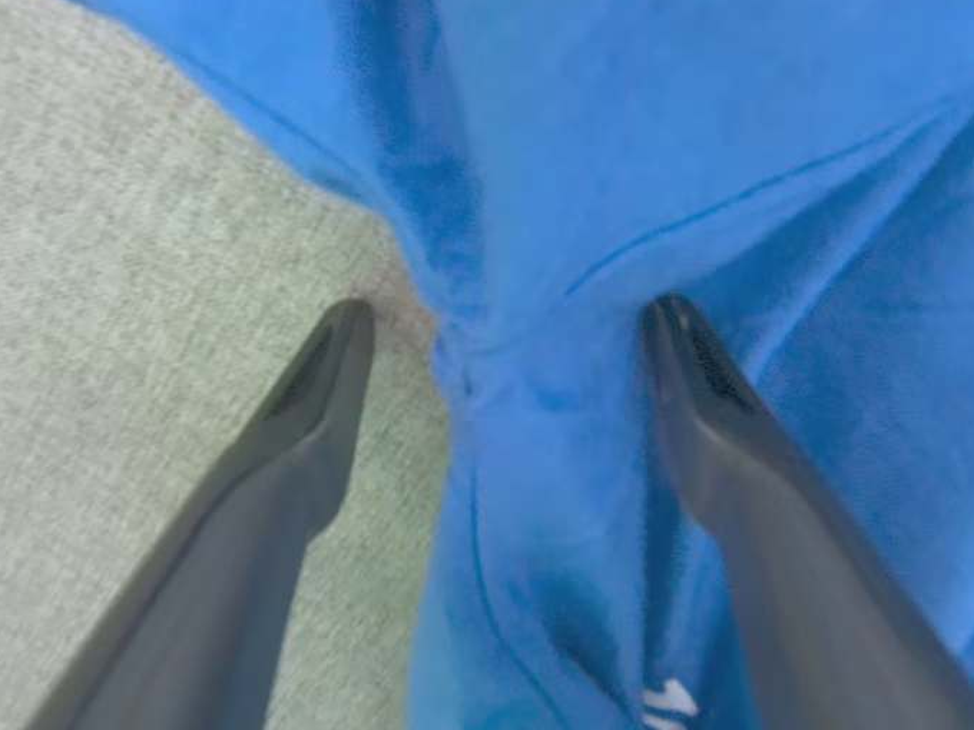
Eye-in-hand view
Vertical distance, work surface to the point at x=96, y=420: 0.000 m
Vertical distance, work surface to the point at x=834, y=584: 0.032 m
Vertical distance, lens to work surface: 0.094 m
